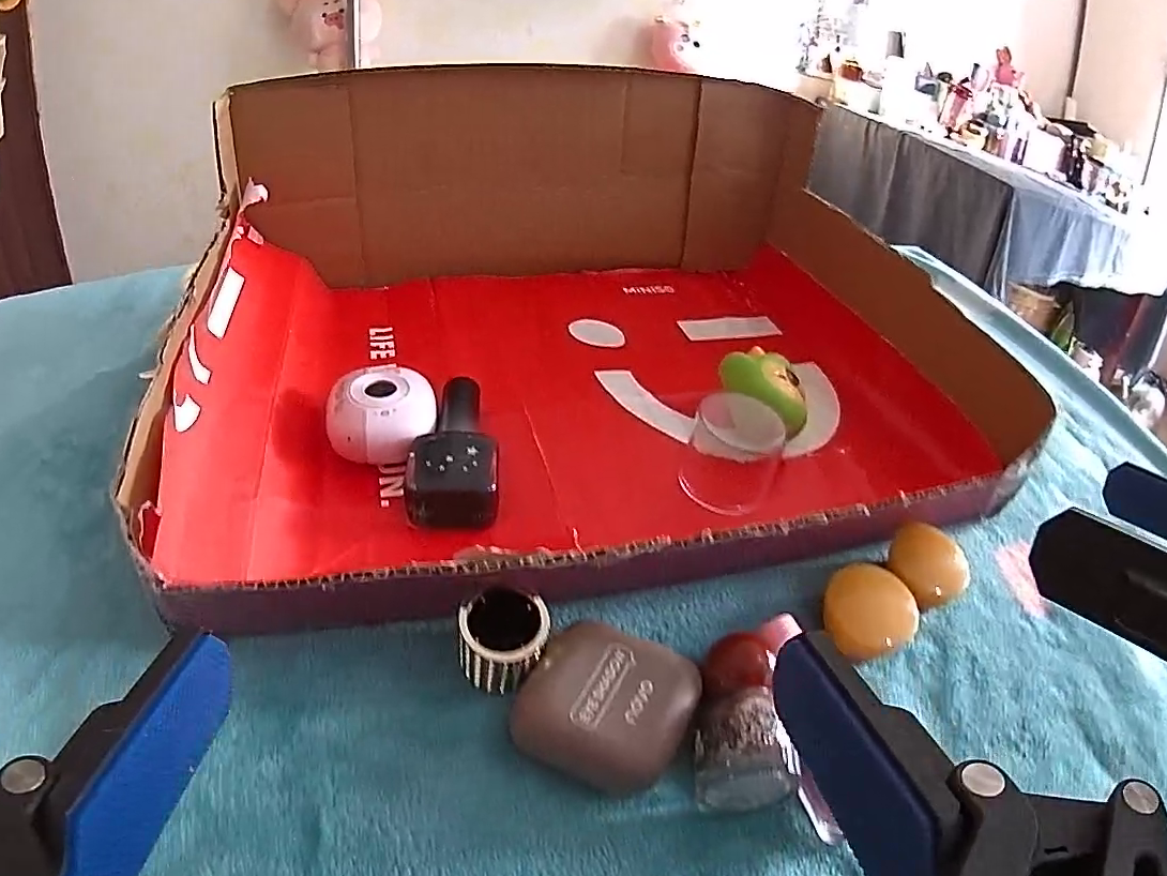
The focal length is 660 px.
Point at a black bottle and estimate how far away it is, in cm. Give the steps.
Position in the image: (453, 466)
Endpoints: (409, 452), (496, 452)
Size in pixels = 496 − 409 = 87 px
Physical size ≈ 3.3 cm
Depth = focal length × physical size ÷ size in pixels = 660 × 3.3 ÷ 87 = 25.0 cm
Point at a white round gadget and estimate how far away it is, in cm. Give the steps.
Position in the image: (376, 408)
Endpoints: (326, 416), (437, 416)
Size in pixels = 437 − 326 = 111 px
Physical size ≈ 4.6 cm
Depth = focal length × physical size ÷ size in pixels = 660 × 4.6 ÷ 111 = 27.4 cm
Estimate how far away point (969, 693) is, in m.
0.188
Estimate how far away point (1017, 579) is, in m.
0.228
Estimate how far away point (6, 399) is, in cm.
31.1
